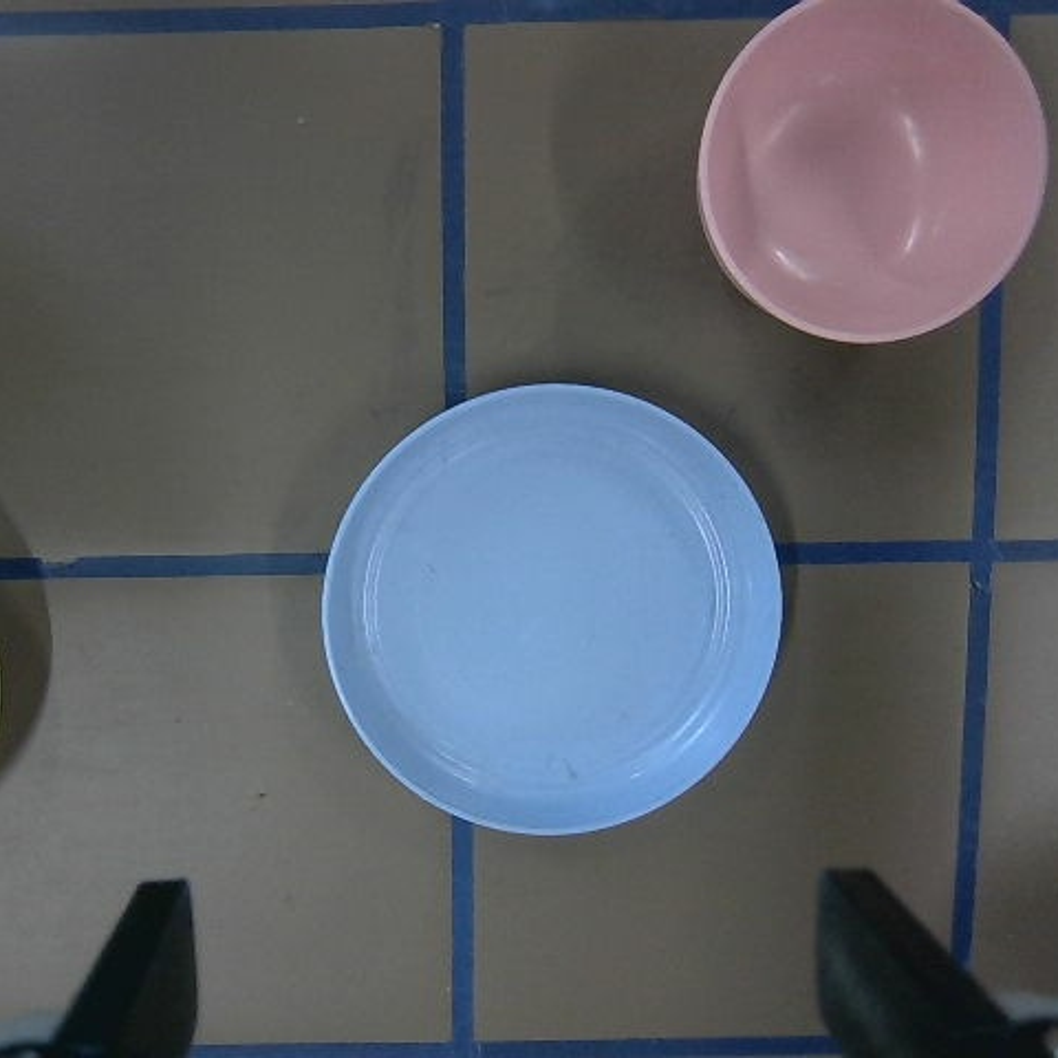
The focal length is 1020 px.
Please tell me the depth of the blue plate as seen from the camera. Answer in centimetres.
47.0 cm, roughly.
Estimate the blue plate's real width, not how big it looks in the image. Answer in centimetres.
20.5 cm or so.
